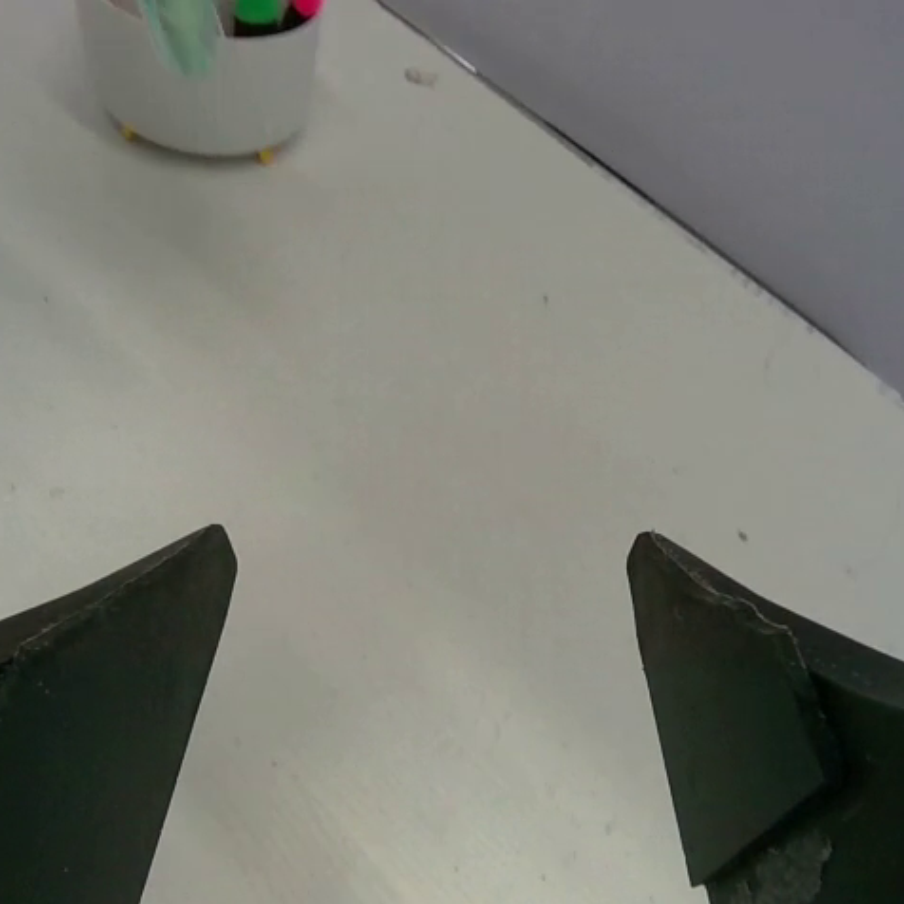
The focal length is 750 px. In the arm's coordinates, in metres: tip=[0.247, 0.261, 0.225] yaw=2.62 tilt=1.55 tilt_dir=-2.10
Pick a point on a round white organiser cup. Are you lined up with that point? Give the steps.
Round white organiser cup: pixel (245, 105)
Where the gripper would land, going straight down: (317, 800)
Offset right in the picture ~ -0.099 m
Offset up in the picture ~ 0.386 m
Picture right, in the arm's axes = (cos(yaw), sin(yaw)) = (cos(2.62), sin(2.62)) = (-0.867, 0.498)
Picture up, in the arm's axes = (-sin(yaw), cos(yaw)) = (-0.498, -0.867)
Move = offset right * picture right + offset up * picture up = -0.099 * (-0.867, 0.498) + 0.386 * (-0.498, -0.867) = (-0.106, -0.384) m
Target = tip + move = (0.247, 0.261) + (-0.106, -0.384) = (0.141, -0.123) m
Distance to move = sqrt((-0.106)**2 + (-0.384)**2) = 0.398 m
Lined up (within 0.02 m)? 0.398 >= 0.02, so no
